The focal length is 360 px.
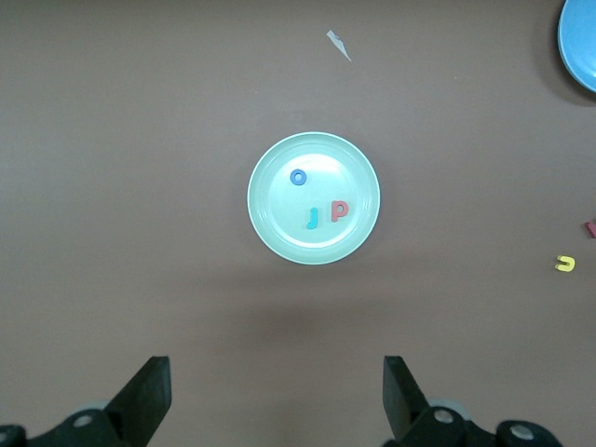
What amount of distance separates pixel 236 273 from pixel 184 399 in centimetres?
23.5

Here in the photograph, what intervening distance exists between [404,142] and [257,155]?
0.743 ft

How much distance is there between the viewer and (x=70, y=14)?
53.8 cm

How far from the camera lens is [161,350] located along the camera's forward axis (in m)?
0.59

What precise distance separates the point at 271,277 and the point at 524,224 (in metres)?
0.41

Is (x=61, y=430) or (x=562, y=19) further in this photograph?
(x=562, y=19)

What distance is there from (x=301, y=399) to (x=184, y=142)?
0.46 m

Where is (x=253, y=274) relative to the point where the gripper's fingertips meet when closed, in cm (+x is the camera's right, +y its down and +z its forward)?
(-6.5, 1.2, 41.3)

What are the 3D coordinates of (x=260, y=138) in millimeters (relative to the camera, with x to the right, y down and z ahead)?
(-62, -137, 554)

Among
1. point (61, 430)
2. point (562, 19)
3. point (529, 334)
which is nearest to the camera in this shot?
point (61, 430)

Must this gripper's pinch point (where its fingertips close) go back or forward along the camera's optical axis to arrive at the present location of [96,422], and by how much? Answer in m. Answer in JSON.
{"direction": "back", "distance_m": 0.062}

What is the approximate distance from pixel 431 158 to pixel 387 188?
3.17 inches

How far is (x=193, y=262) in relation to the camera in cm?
57.6

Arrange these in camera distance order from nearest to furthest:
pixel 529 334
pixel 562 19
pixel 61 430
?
1. pixel 61 430
2. pixel 562 19
3. pixel 529 334

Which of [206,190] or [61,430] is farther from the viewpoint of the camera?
[206,190]

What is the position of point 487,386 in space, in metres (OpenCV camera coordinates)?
(0.308, 0.263, 0.591)

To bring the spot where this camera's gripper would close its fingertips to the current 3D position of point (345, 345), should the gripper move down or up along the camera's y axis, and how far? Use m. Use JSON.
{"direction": "down", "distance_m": 0.131}

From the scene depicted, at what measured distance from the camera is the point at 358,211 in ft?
1.82

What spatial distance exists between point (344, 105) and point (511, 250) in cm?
34.9

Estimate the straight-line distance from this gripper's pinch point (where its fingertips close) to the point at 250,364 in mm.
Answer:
465

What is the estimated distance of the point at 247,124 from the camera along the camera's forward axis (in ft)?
1.81

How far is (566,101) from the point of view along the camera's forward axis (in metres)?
0.54

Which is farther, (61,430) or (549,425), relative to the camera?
(549,425)

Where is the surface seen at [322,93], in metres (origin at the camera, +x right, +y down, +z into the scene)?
(0.033, -0.203, 0.545)

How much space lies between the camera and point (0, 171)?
56.5 centimetres

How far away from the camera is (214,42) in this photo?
53.9cm

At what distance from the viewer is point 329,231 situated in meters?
0.56
